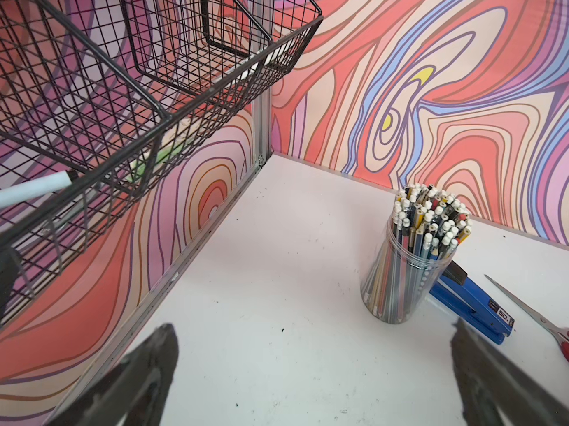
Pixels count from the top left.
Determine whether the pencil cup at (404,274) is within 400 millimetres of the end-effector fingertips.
Yes
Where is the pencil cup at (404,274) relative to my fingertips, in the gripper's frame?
114 millimetres right, 158 millimetres down, 193 millimetres forward
